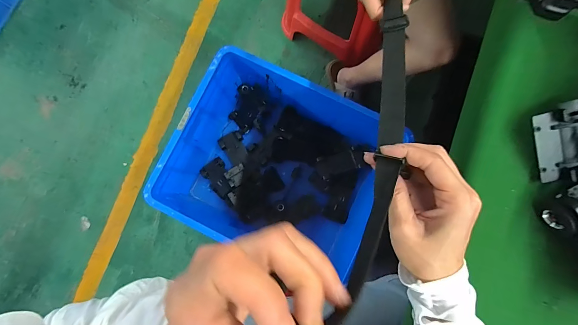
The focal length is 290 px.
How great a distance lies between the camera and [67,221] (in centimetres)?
107.3

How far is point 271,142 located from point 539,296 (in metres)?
0.828

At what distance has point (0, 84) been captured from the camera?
44.85 inches

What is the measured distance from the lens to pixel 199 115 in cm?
84.2

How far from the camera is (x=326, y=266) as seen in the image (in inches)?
6.39

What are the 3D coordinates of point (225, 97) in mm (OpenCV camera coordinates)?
(-216, -221, 976)

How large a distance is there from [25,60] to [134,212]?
787 mm

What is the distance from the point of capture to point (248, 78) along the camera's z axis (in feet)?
3.311

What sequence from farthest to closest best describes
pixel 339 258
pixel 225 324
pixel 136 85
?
1. pixel 136 85
2. pixel 339 258
3. pixel 225 324

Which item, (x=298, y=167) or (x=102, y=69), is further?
(x=102, y=69)

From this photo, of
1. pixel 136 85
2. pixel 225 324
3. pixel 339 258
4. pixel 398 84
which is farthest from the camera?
pixel 136 85

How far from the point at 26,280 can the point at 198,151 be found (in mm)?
847

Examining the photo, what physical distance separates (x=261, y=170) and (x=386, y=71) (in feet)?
2.469

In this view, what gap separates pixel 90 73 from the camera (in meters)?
1.142

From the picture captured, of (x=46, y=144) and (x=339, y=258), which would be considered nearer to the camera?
(x=339, y=258)

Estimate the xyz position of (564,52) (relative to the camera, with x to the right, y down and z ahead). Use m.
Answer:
(0.333, -0.133, 0.346)

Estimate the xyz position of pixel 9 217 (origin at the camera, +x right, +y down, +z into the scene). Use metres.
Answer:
(-1.059, 0.207, 1.081)

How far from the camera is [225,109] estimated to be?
102.3cm

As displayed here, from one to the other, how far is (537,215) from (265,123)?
83.5cm

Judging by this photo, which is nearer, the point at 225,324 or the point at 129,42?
the point at 225,324

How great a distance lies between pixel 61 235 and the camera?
107.2 centimetres

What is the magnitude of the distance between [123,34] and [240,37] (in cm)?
47.2

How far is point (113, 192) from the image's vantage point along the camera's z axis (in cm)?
108.6
